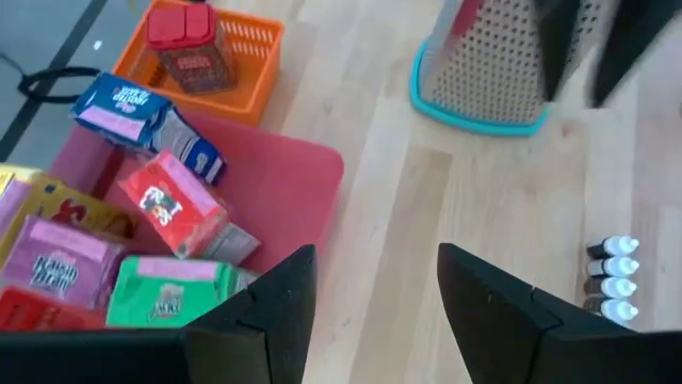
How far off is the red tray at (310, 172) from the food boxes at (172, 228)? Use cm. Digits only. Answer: 14.7
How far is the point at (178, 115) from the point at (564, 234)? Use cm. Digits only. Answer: 37.0
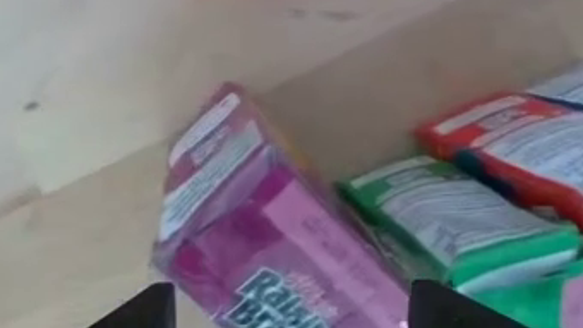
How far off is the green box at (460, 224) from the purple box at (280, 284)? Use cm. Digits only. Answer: 6.6
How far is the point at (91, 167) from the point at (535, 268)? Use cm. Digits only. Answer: 18.0
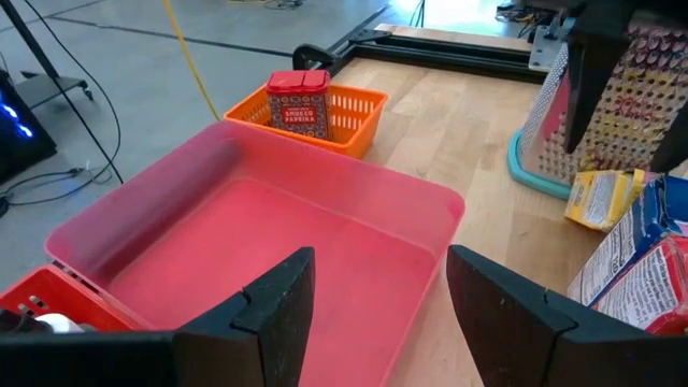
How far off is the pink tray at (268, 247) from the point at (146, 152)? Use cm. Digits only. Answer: 186.9
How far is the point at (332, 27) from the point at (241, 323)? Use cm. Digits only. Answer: 345.5
